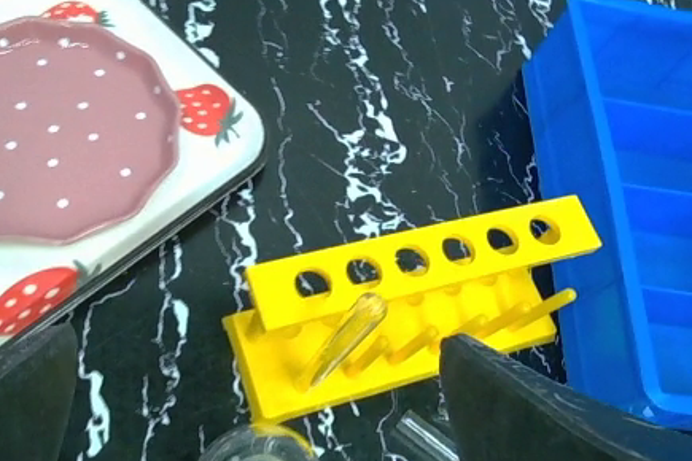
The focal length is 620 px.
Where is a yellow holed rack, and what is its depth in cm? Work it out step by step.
Location: (498, 259)
Endpoints: (233, 353), (598, 246)
Apparent size = √((598 − 233)² + (353 − 246)²) = 380 px
Physical size ≈ 24.4 cm
Distance = focal length × physical size / apparent size = 620 × 24.4 / 380 = 39.8 cm
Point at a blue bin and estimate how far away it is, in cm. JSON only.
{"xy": [651, 361], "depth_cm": 37.2}
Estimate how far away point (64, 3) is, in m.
0.51
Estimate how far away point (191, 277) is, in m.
0.44
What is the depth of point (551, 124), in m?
0.51
